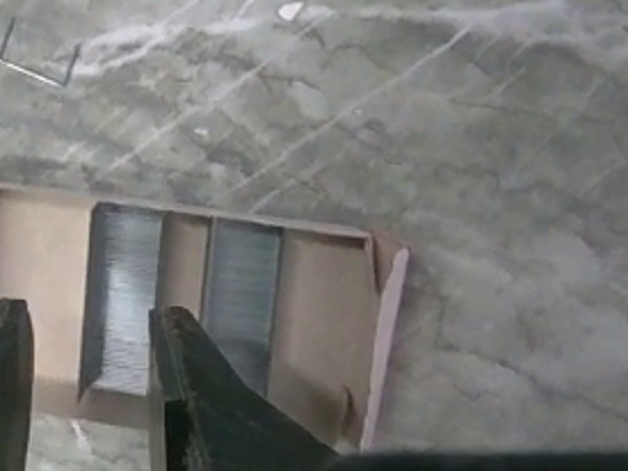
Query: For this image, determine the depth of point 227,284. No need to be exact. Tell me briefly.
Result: Estimated at 0.17m.
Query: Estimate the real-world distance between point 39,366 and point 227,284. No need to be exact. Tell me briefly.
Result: Approximately 0.04m.
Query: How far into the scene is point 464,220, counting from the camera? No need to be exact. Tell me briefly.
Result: 0.17m or so.
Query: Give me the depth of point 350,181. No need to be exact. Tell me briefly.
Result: 0.17m, roughly.
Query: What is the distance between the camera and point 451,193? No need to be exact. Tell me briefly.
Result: Looks like 0.17m.
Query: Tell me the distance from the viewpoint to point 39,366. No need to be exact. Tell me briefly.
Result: I'd estimate 0.18m.
